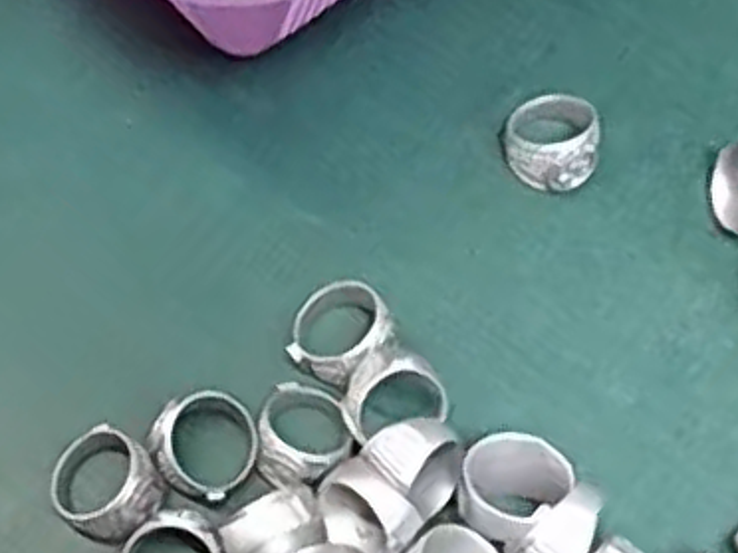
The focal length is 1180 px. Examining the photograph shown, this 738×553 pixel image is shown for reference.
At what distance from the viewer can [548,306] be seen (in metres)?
0.320

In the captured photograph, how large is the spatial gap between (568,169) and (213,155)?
0.097 m

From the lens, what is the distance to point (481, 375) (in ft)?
1.017

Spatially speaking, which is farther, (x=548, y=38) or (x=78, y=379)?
(x=548, y=38)

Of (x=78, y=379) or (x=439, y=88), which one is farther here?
(x=439, y=88)

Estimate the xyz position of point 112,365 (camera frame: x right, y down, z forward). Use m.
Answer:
(-0.067, 0.023, 0.305)

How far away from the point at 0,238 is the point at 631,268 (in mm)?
172

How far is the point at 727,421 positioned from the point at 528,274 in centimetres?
6.3

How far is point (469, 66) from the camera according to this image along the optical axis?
13.61 inches

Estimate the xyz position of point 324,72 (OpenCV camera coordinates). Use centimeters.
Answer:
(-1.3, -5.8, 34.1)

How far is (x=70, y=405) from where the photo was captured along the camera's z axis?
0.300 meters

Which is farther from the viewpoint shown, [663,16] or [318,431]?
[663,16]

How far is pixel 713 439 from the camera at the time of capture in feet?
0.997

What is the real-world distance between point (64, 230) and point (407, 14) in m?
0.118

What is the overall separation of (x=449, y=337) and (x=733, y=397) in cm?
7.4

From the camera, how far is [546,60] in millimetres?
347

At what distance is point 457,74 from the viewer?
1.130 feet

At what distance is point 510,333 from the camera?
31.6 centimetres

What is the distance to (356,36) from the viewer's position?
13.59 inches

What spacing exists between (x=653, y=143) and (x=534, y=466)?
0.107 meters

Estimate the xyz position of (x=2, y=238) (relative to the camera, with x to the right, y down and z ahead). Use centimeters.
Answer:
(-10.1, -1.0, 32.0)
